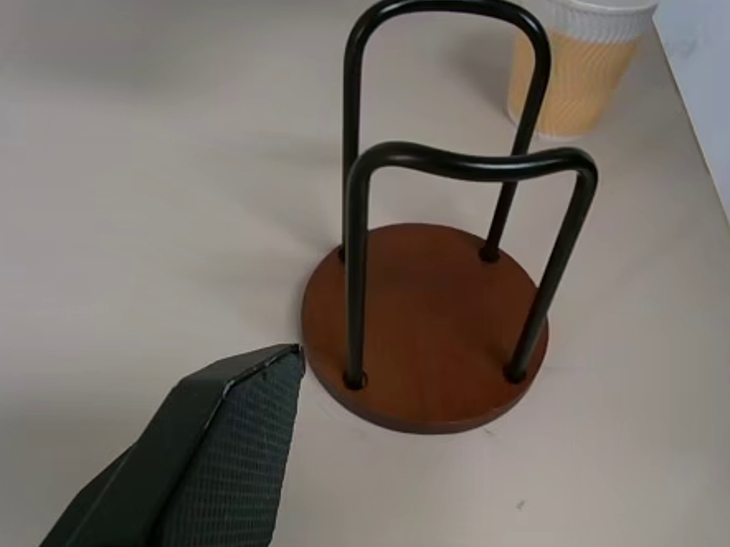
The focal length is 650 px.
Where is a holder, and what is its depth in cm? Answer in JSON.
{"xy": [446, 301], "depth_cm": 28.1}
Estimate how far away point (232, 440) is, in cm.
7.5
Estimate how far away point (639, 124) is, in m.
0.39
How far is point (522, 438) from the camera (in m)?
0.26
